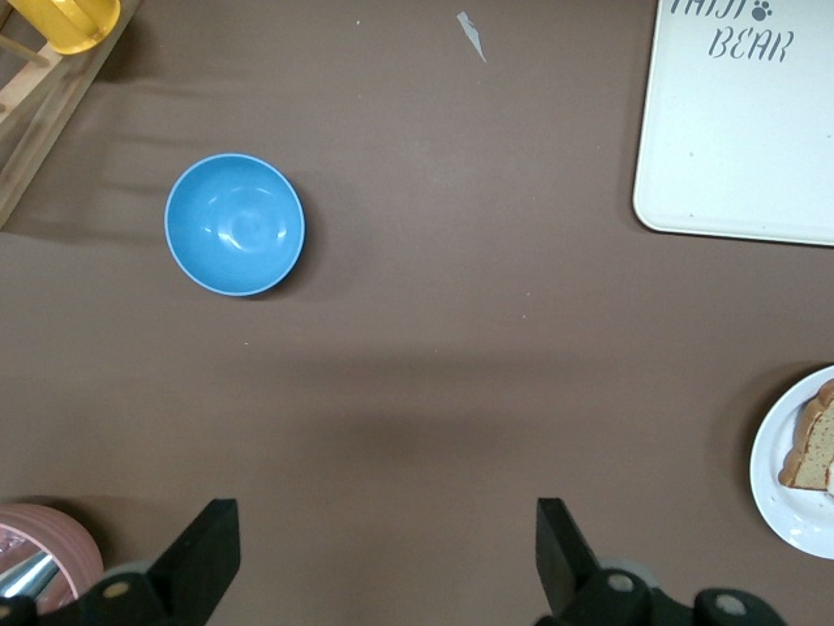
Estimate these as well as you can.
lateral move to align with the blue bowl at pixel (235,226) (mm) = 185 to the left
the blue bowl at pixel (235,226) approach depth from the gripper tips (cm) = 37.6
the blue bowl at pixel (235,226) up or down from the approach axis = up
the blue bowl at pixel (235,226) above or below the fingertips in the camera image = above
